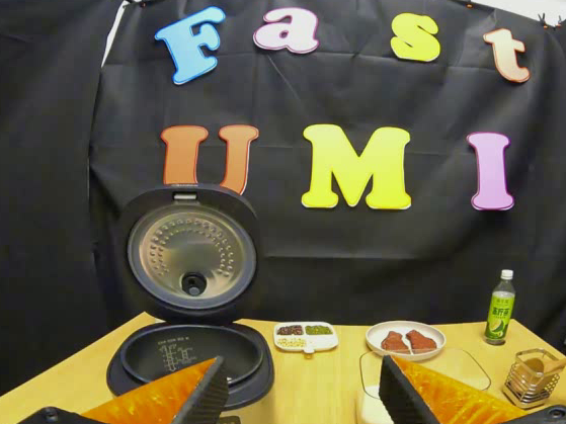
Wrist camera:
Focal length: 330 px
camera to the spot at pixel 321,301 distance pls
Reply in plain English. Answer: The distance between the lens and the spot at pixel 321,301 is 0.944m.
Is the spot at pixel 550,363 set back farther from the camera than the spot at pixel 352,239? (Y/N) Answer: N
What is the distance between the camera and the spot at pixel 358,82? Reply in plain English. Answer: From the lens, the spot at pixel 358,82 is about 0.961m away.
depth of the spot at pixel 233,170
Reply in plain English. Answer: The camera sees the spot at pixel 233,170 at a depth of 0.970m.
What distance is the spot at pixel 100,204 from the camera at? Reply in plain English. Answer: The camera sees the spot at pixel 100,204 at a depth of 0.963m.
